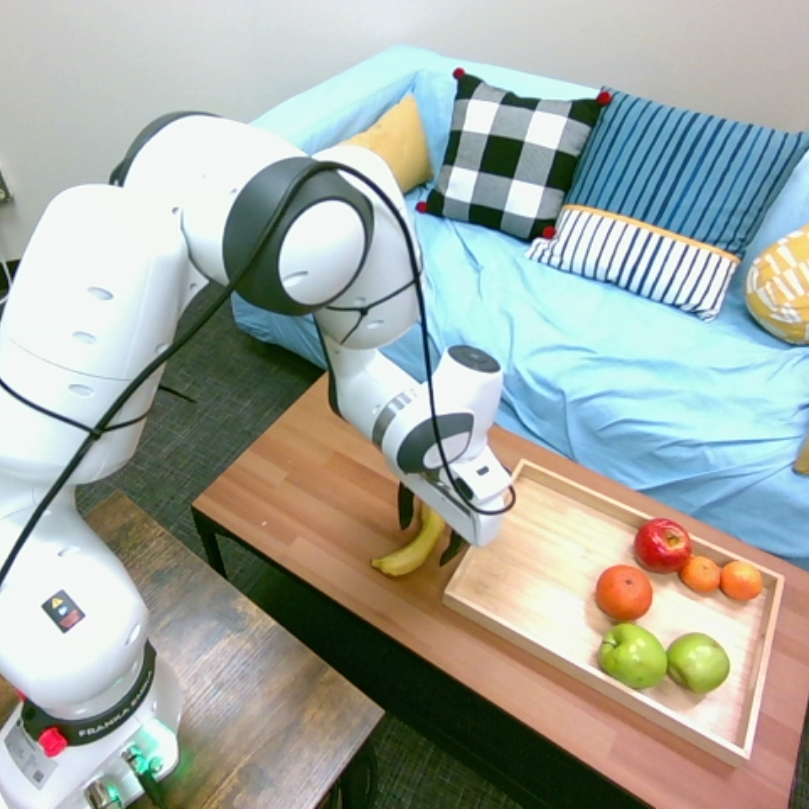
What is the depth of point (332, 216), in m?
0.431
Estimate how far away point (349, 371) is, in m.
0.813
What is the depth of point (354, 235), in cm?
44.8
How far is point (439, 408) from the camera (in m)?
0.779
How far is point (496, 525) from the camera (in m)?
0.891
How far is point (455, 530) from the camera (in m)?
0.939
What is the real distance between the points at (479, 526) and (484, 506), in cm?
2.9
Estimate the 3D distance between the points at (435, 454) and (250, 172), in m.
0.440
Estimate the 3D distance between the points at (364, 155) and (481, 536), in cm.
53.3
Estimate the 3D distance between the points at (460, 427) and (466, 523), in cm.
18.1
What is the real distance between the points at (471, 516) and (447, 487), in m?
0.051
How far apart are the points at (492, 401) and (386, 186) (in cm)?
37.0
